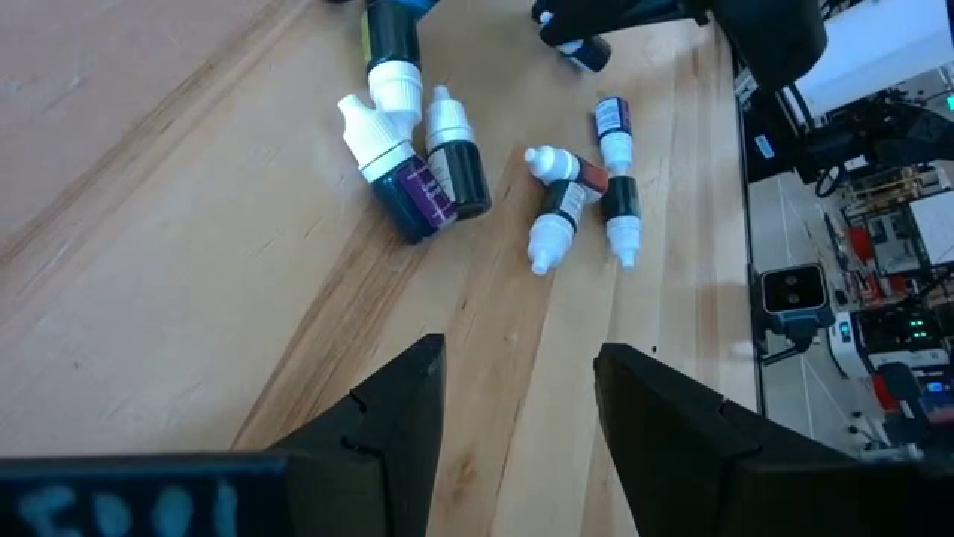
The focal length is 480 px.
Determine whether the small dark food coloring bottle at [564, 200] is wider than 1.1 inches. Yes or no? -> no
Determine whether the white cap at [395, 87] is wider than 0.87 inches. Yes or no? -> no
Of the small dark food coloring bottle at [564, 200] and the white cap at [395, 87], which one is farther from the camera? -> the small dark food coloring bottle
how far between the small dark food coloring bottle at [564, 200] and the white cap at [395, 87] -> about 2.7 inches
